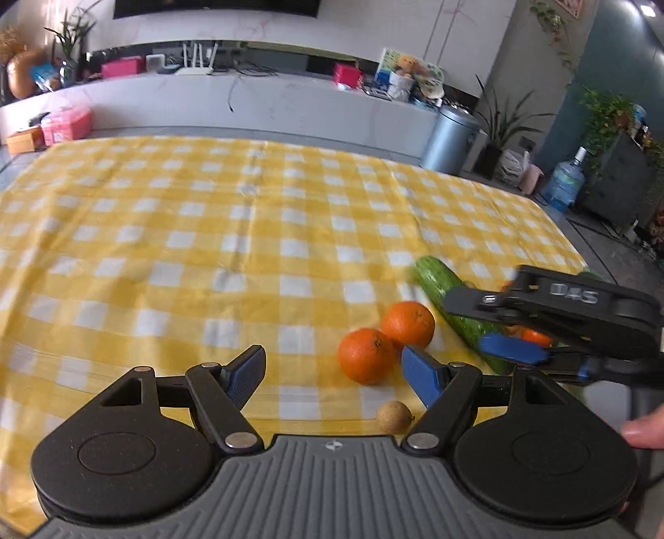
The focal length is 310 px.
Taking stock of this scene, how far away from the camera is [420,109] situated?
1.54 m

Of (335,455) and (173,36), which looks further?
(173,36)

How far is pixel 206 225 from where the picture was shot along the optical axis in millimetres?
324

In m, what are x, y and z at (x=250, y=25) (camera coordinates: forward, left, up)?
(1.269, 0.469, 1.413)

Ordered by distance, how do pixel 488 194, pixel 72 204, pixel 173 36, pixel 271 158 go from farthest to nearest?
pixel 173 36 > pixel 488 194 > pixel 271 158 > pixel 72 204

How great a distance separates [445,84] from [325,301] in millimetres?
2004

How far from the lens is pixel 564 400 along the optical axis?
0.217 feet

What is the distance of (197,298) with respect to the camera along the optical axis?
0.26 metres

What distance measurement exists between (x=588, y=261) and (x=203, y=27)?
2.78 meters

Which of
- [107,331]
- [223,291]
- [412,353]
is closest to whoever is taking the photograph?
[412,353]

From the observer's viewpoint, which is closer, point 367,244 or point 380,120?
point 367,244

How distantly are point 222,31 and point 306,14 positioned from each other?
49.3 cm

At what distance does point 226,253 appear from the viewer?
0.990 ft

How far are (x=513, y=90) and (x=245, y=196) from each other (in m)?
2.26

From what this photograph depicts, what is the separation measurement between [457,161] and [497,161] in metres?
0.56

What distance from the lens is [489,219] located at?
50.2cm

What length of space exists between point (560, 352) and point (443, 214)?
1.078 ft

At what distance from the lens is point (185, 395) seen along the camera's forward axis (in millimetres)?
88

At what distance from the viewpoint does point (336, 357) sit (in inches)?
9.80

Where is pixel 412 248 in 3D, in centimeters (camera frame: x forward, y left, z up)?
(37.8, -9.8, 3.6)

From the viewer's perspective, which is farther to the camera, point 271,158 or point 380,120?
point 380,120

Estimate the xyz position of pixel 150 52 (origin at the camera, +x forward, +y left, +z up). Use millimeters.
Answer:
(1246, 1103, 1351)

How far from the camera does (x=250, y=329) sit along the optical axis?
24.8cm
